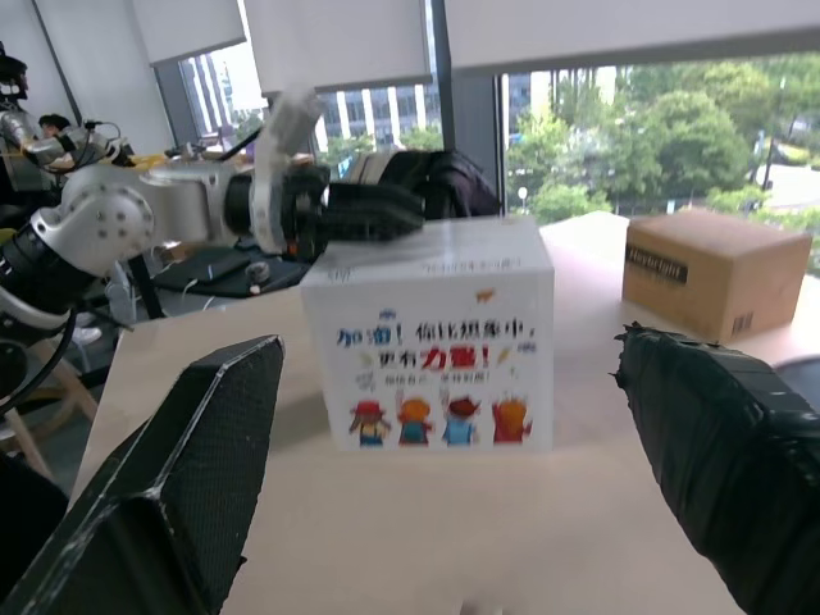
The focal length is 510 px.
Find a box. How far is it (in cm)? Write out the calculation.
Pixel: (428, 340)
Edges: (311, 334), (551, 334)
Span in the image = 551 - 311 = 240 px
Real span ≈ 15.6 cm
Distance from the camera = focal length · real span / span in the image = 510 · 15.6 / 240 = 33.1 cm
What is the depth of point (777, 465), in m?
0.060
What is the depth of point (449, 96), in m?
1.089
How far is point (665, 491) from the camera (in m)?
0.085
